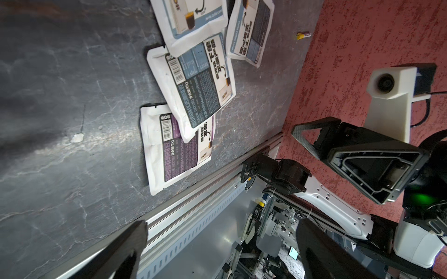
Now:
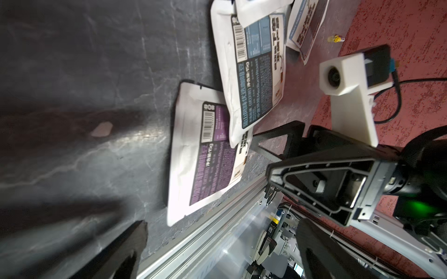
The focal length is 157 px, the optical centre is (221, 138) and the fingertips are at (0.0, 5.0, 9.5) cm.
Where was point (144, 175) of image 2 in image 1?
[112, 165]
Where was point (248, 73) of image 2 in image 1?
[189, 89]
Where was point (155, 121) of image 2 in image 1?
[115, 129]
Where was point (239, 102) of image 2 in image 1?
[185, 111]
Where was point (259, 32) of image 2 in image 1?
[193, 57]
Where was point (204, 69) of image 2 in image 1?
[150, 89]
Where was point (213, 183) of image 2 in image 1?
[181, 165]
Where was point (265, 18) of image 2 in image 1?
[198, 45]
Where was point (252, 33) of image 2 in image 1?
[186, 61]
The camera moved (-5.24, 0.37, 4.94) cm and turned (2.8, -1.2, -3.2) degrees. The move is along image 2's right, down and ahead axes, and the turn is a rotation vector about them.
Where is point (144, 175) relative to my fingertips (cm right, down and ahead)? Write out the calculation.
Same point in image 1: (112, 165)
Lens distortion: small
Without the rotation = (112, 165) rotated by (-2.8, 1.2, 3.2) degrees = (114, 166)
Disparity in x = 114 - 144 = -30 px
Pixels from centre = 114 - 221 = -107 px
Depth = (focal length · move right - pixels from centre · move ahead) / disparity = (157 · (-5.24) - (-107) · 4.94) / (-30) = (-822.68 - (-528.58)) / (-30) = -294.1 / (-30) = 9.8 cm
Right of the camera = (x - centre x) · depth / focal length = (144 - 221) · 9.8 / 157 = -4.8 cm
Down from the camera = (y - centre y) · depth / focal length = (175 - 138) · 9.8 / 157 = 2.3 cm
From the fingertips = (right, down, depth) - fingertips = (-4.8, 2.3, 9.8) - (0.0, 5.0, 9.5) = (-4.8, -2.7, 0.3) cm
Is that point where the fingertips would close? no
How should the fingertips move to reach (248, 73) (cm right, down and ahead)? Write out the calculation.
Same point in image 1: (189, 89)
Lens distortion: small
Without the rotation = (189, 89) rotated by (-2.8, 1.2, 3.2) degrees = (195, 96)
Disparity in x = 195 - 248 = -53 px
Pixels from centre = 195 - 221 = -26 px
Depth = (focal length · move right - pixels from centre · move ahead) / disparity = (157 · (-5.24) - (-26) · 4.94) / (-53) = (-822.68 - (-128.44)) / (-53) = -694.24 / (-53) = 13.1 cm
Right of the camera ≈ 2.3 cm
Down from the camera ≈ -5.0 cm
From the fingertips = (right, down, depth) - fingertips = (2.3, -5.0, 13.1) - (0.0, 5.0, 9.5) = (2.3, -10.0, 3.6) cm
Is that point where the fingertips would close? no
